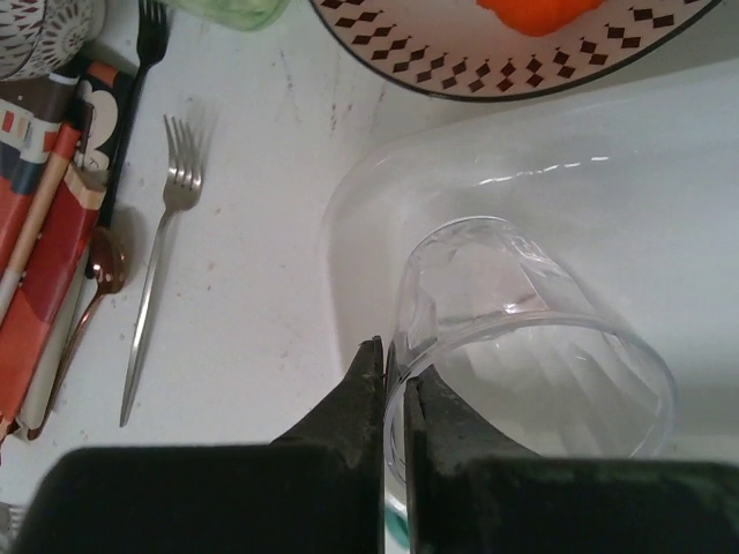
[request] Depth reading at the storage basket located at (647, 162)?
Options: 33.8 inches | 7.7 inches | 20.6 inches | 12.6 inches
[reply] 7.7 inches
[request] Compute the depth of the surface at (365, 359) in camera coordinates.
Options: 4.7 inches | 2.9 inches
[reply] 4.7 inches
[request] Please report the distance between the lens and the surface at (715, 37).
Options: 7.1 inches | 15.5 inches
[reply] 7.1 inches
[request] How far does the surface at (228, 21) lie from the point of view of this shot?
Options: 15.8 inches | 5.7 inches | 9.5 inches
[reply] 9.5 inches
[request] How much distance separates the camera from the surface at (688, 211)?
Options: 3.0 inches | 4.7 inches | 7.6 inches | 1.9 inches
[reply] 7.6 inches
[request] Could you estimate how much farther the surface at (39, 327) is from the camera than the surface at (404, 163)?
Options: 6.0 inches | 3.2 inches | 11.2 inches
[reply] 3.2 inches
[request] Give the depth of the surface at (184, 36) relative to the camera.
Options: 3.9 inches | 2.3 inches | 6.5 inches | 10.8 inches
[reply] 10.8 inches
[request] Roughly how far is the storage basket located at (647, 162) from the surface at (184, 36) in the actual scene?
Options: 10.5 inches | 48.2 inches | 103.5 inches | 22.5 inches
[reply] 10.5 inches
